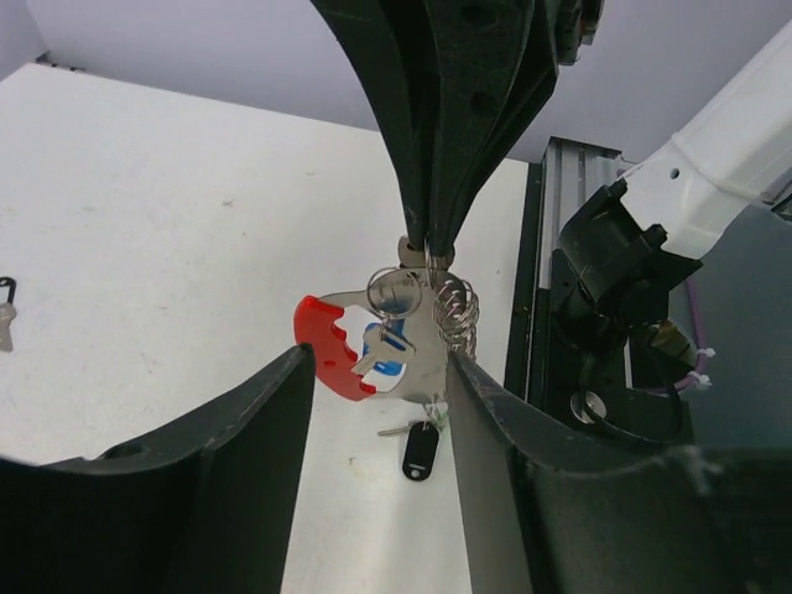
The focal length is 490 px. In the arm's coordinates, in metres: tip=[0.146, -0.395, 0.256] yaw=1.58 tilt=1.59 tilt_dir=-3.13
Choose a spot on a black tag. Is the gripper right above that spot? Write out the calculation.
Black tag: at (425, 436)
Going straight down, the gripper lands at: (359, 551)
Error right in the image ~ 0.047 m
Error up in the image ~ 0.082 m
Image right, in the arm's axes = (cos(yaw), sin(yaw)) = (cos(1.58), sin(1.58)) = (-0.009, 1.000)
Image up, in the arm's axes = (-sin(yaw), cos(yaw)) = (-1.000, -0.009)
Move = error right * image right + error up * image up = 0.047 * (-0.009, 1.000) + 0.082 * (-1.000, -0.009) = (-0.082, 0.046) m
Goal = tip + move = (0.146, -0.395) + (-0.082, 0.046) = (0.064, -0.349) m
Length of the move = sqrt((-0.082)**2 + 0.046**2) = 0.094 m
Lined up (within 0.02 m)? 0.094 >= 0.02, so no
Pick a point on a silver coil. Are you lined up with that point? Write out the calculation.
Silver coil: at (454, 314)
Going straight down, the gripper lands at: (359, 551)
Error right in the image ~ 0.033 m
Error up in the image ~ 0.049 m
Image right, in the arm's axes = (cos(yaw), sin(yaw)) = (cos(1.58), sin(1.58)) = (-0.009, 1.000)
Image up, in the arm's axes = (-sin(yaw), cos(yaw)) = (-1.000, -0.009)
Move = error right * image right + error up * image up = 0.033 * (-0.009, 1.000) + 0.049 * (-1.000, -0.009) = (-0.049, 0.033) m
Goal = tip + move = (0.146, -0.395) + (-0.049, 0.033) = (0.097, -0.362) m
Length of the move = sqrt((-0.049)**2 + 0.033**2) = 0.059 m
Lined up (within 0.02 m)? 0.059 >= 0.02, so no
